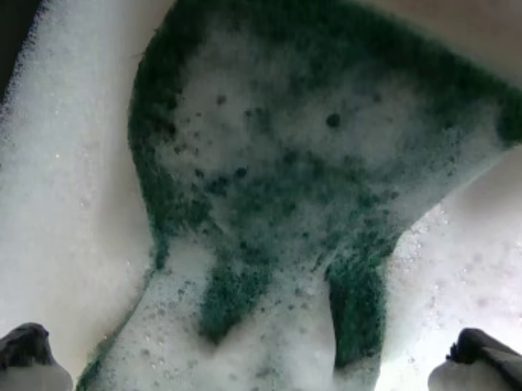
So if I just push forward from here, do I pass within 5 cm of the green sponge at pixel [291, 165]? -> yes
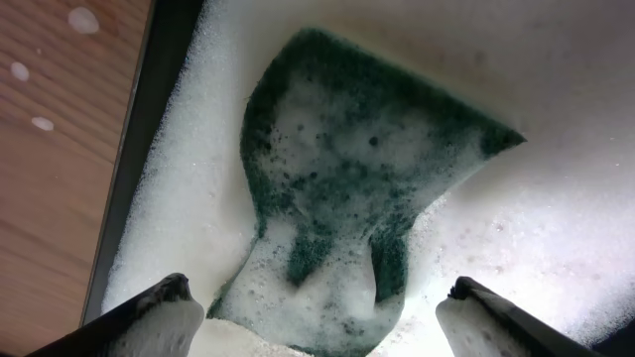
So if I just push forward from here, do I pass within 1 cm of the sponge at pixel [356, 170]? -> no
